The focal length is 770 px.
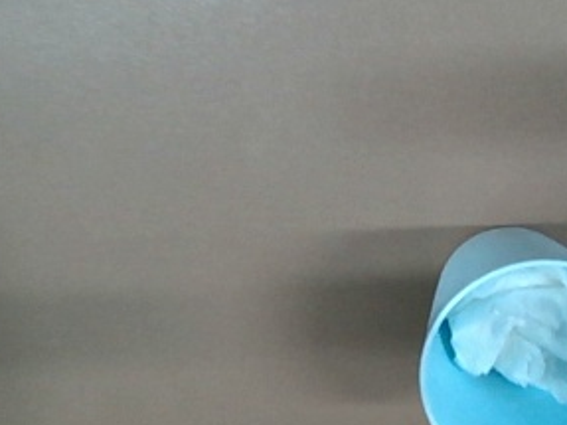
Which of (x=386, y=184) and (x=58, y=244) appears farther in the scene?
(x=58, y=244)

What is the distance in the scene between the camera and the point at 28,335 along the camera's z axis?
13.69 inches

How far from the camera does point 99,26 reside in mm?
311

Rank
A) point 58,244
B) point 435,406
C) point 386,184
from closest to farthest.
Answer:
1. point 435,406
2. point 386,184
3. point 58,244

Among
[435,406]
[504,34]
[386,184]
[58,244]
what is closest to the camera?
[435,406]

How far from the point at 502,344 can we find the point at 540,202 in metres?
0.063

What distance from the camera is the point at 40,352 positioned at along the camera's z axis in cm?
34.9

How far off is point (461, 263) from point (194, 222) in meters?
0.113

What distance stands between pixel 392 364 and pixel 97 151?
0.499 ft

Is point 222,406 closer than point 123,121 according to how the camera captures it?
No

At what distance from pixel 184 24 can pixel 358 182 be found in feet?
0.302

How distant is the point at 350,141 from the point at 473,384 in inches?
4.23

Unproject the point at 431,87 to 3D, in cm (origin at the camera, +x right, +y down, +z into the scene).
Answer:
(5.9, -4.9, 29.8)

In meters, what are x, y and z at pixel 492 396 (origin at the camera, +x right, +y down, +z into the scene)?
(0.080, 0.071, 0.285)

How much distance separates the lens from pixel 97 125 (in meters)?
0.321

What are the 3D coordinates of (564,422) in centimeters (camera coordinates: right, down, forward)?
(10.2, 7.6, 26.8)

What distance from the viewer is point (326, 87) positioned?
0.304 m

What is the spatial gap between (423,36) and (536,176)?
0.072 meters

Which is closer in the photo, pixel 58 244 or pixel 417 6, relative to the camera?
pixel 417 6

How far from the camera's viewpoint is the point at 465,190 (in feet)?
1.004

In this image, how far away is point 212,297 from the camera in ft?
1.089

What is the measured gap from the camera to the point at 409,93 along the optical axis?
0.984ft

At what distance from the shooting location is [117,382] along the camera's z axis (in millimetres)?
348
